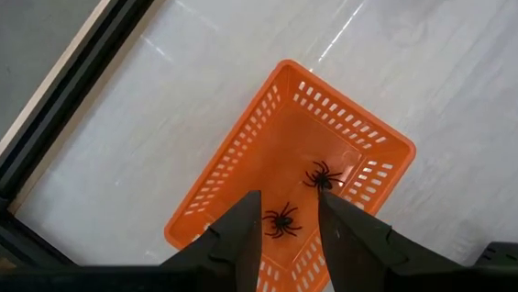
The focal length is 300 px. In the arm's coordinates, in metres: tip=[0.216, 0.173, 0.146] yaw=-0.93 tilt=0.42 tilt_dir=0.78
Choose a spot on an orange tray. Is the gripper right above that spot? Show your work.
Orange tray: at (242, 150)
Spot straight below the gripper: (287, 186)
Gap right in the picture ≈ -0.036 m
Gap up in the picture ≈ 0.031 m
Picture right, in the arm's axes = (cos(yaw), sin(yaw)) = (cos(-0.93), sin(-0.93)) = (0.598, -0.802)
Picture up, in the arm's axes = (-sin(yaw), cos(yaw)) = (0.802, 0.598)
Move = gap right × picture right + gap up × picture up = -0.036 × (0.598, -0.802) + 0.031 × (0.802, 0.598) = (0.003, 0.047) m
Goal = tip + move = (0.216, 0.173) + (0.003, 0.047) = (0.219, 0.220) m
Distance to move = √(0.003² + 0.047²) = 0.047 m
Lined up (within 0.02 m)? 0.047 ≥ 0.02, so no
